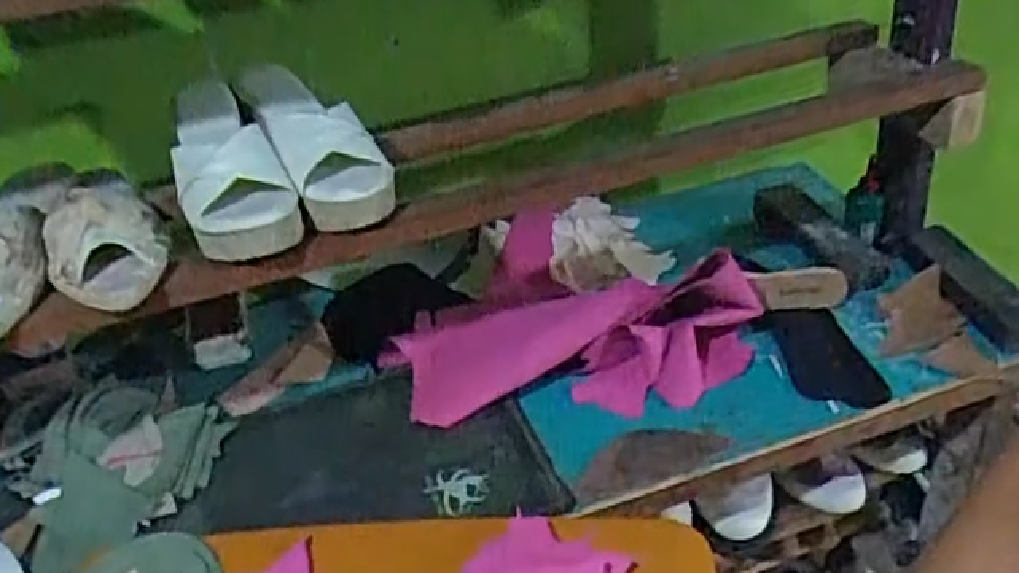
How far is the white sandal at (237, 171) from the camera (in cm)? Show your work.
Edges: (188, 85), (269, 256)
True span ≈ 16.0 cm
Span in the image = √((269 - 188)² + (256 - 85)²) = 189 px
Focal length ≈ 940 px
Depth = focal length × true span / span in the image = 940 × 16.0 / 189 = 79.6 cm
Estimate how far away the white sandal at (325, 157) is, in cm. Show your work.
Edges: (268, 63), (365, 227)
True span ≈ 16.4 cm
Span in the image = √((365 - 268)² + (227 - 63)²) = 191 px
Depth = focal length × true span / span in the image = 940 × 16.4 / 191 = 80.7 cm
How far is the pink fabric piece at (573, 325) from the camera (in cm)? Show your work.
Edges: (412, 406), (763, 313)
True span ≈ 36.7 cm
Span in the image = √((763 - 412)² + (406 - 313)²) = 363 px
Depth = focal length × true span / span in the image = 940 × 36.7 / 363 = 95.0 cm
